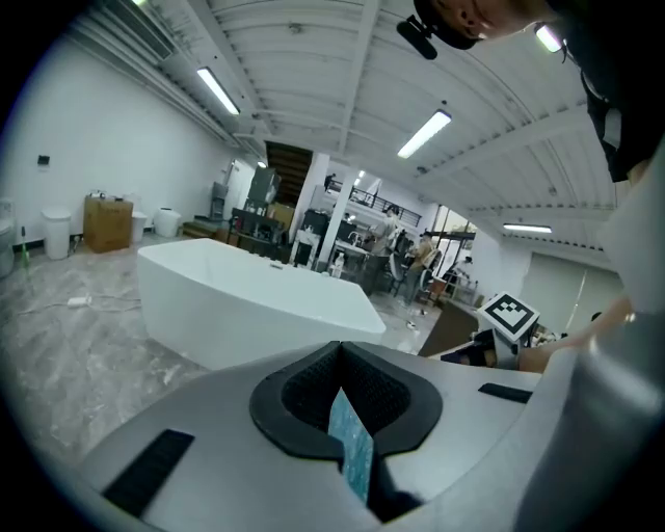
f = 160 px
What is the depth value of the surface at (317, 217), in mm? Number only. 3495
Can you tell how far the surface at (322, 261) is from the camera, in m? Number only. 3.395
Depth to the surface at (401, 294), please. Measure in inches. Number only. 145.1
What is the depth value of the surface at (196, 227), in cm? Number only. 290.3
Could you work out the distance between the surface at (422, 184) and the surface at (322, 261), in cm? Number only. 304.8
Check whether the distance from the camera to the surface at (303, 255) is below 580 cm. Yes.
